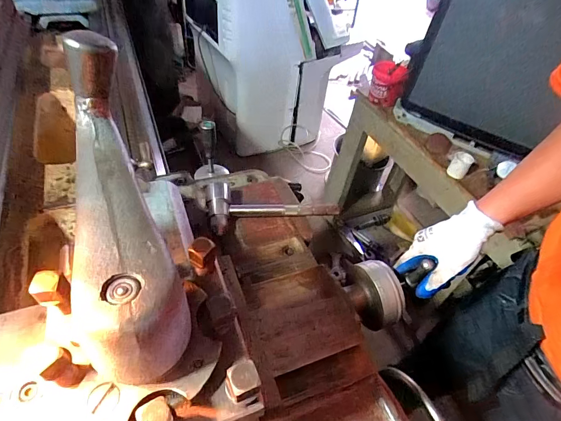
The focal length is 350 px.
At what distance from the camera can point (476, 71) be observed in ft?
4.057

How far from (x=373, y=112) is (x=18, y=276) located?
1.165 metres

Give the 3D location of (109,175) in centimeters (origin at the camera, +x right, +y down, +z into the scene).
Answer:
(-11.8, -2.4, 24.3)

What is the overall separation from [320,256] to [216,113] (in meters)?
1.054

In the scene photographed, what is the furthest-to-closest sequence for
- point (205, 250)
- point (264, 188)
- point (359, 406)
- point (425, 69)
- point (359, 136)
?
point (359, 136) → point (425, 69) → point (264, 188) → point (359, 406) → point (205, 250)

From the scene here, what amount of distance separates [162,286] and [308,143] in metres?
2.128

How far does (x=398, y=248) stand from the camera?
5.986 ft

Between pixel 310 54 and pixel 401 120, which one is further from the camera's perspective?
pixel 310 54

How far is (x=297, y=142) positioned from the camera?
2.155 m

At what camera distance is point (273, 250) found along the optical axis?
562mm

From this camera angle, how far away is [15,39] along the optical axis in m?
1.212

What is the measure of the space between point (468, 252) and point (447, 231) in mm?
38

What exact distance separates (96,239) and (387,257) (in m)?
1.710

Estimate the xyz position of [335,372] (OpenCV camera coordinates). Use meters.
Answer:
(0.068, 0.202, 0.438)

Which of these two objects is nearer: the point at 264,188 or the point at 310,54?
the point at 264,188

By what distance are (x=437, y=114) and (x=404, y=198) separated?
2.618 feet

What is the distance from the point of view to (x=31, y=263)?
65.3cm

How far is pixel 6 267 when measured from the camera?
596 mm

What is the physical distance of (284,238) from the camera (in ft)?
1.896

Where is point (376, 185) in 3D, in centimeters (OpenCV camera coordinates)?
(54.2, -13.9, 198.8)

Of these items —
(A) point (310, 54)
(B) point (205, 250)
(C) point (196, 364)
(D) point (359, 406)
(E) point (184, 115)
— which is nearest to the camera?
(C) point (196, 364)

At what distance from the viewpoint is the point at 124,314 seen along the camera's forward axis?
183 millimetres

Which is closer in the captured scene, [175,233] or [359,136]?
[175,233]
